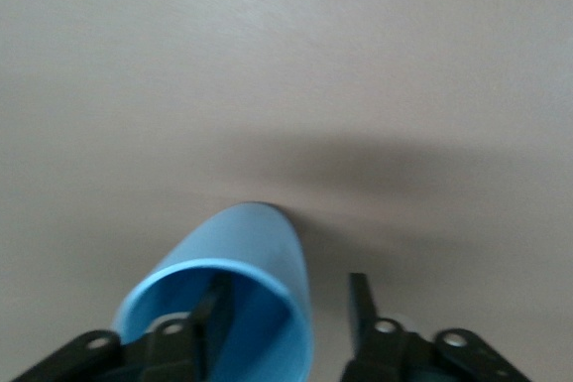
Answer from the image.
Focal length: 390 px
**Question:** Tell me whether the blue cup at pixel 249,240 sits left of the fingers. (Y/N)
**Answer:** Y

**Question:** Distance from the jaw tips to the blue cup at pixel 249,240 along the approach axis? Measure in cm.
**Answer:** roughly 1.2 centimetres

